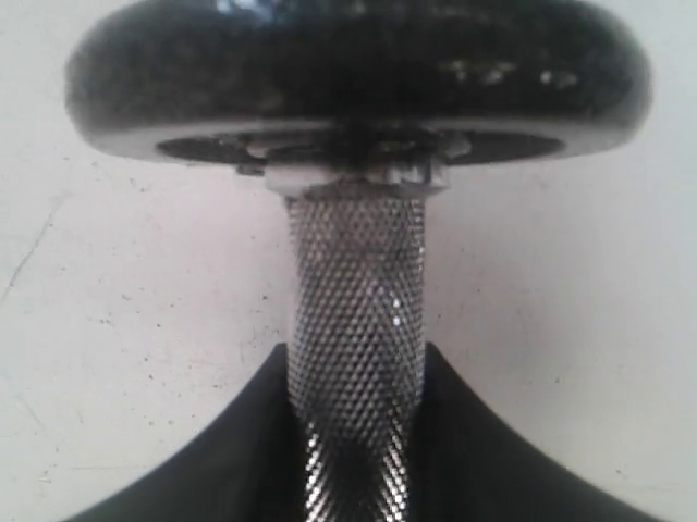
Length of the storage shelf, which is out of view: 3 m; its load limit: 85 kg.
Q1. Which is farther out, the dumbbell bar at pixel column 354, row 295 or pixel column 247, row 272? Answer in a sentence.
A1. Checking the dumbbell bar at pixel column 354, row 295 against pixel column 247, row 272, the farther from the camera turns out to be pixel column 247, row 272.

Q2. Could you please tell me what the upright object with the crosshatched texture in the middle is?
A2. It is a knurled metal bar, like the handle of a dumbbell.

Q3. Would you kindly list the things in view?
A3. A knurled metal bar, a thick rounded disc, dark gripper fingers and a pale surface.

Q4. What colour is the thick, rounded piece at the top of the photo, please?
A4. Black.

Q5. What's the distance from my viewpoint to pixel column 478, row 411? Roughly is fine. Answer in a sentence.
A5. Along the camera's viewing axis, pixel column 478, row 411 is 9 cm out.

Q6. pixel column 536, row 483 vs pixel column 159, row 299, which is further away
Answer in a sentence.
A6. Depth comparison of pixel column 536, row 483 and pixel column 159, row 299: the farther is pixel column 159, row 299.

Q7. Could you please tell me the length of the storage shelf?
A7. 3 m.

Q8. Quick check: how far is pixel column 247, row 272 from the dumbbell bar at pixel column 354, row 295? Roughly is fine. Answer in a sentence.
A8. distance from pixel column 247, row 272 to the dumbbell bar at pixel column 354, row 295 is roughly 8 cm

